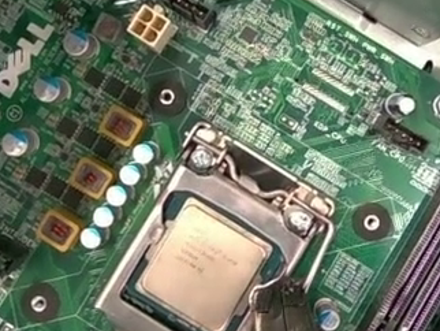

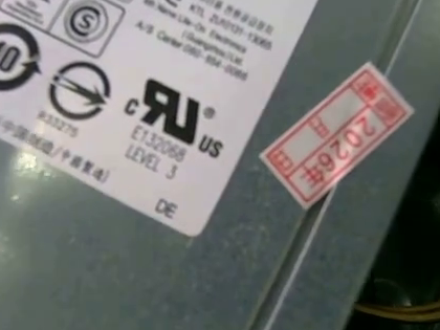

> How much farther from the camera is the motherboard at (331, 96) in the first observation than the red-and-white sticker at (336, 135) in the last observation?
13.3 cm
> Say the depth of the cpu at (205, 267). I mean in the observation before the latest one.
16.5 cm
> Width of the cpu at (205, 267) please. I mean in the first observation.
3.1 cm
